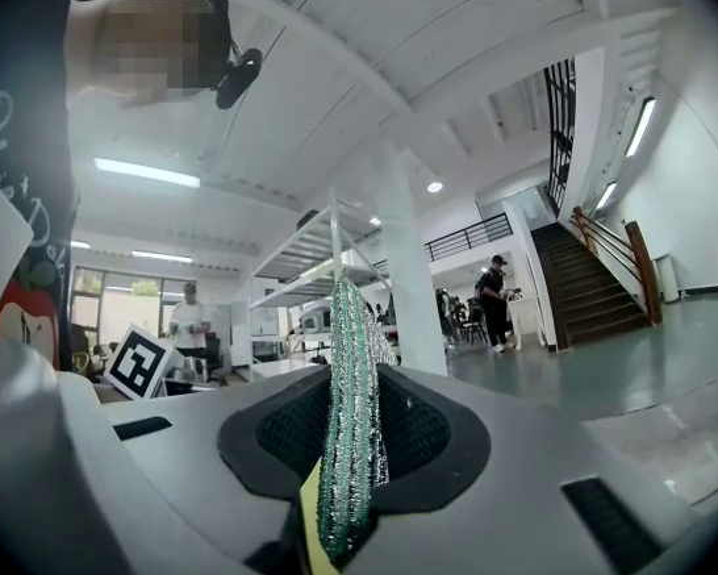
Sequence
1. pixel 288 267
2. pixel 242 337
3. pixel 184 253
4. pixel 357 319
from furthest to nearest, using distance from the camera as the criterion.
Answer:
1. pixel 242 337
2. pixel 184 253
3. pixel 288 267
4. pixel 357 319

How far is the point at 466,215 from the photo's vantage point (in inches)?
239.24

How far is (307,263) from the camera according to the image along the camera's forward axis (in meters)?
2.277

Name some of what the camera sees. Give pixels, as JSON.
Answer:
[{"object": "staircase", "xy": [597, 278]}, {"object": "person", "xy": [496, 303]}]

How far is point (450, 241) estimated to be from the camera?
645.6 centimetres

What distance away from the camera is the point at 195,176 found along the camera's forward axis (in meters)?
1.428

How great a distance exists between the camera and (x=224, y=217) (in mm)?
2754

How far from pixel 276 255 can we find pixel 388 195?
1234 millimetres

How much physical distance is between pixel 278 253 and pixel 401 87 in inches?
75.30

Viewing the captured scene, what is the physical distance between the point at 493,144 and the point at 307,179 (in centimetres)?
620.5

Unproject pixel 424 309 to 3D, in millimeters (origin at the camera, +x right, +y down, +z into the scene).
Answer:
(440, 155, 1315)

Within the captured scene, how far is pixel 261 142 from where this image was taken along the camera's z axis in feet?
5.168

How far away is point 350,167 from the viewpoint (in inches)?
74.52

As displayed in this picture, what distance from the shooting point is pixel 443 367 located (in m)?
1.307

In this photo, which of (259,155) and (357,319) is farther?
(259,155)

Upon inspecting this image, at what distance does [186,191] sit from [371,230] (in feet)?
8.507

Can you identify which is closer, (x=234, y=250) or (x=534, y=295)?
(x=534, y=295)

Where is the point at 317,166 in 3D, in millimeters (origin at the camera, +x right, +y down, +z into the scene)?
(-486, -1415, 2055)
